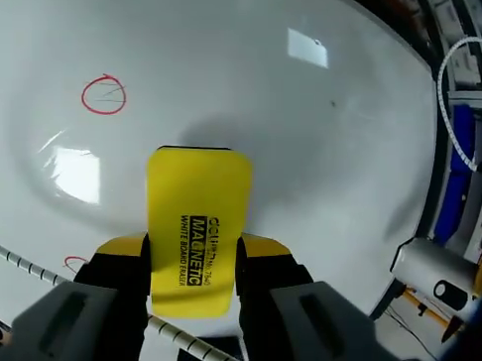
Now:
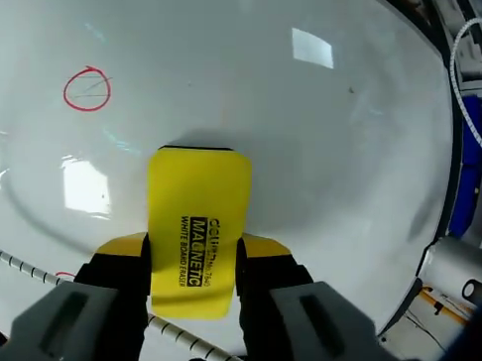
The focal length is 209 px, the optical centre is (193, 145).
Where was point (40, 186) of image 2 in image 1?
[57, 184]
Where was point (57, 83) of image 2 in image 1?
[73, 88]
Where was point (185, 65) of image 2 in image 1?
[194, 74]
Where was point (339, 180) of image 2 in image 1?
[328, 175]
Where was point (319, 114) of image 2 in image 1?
[311, 118]
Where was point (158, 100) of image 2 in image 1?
[169, 105]
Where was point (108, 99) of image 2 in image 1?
[124, 105]
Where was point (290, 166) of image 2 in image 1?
[284, 163]
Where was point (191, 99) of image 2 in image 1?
[199, 105]
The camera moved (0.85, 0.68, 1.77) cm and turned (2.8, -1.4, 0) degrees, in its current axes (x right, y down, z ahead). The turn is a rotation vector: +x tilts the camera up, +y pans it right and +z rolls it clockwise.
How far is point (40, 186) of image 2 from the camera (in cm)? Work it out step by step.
Same point in image 1: (57, 184)
Lens distortion: too large to triangulate
Depth by eye ≈ 12.0 cm
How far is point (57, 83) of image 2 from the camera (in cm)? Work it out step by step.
Same point in image 1: (73, 88)
Lens distortion: too large to triangulate
Depth by eye ≈ 11.7 cm
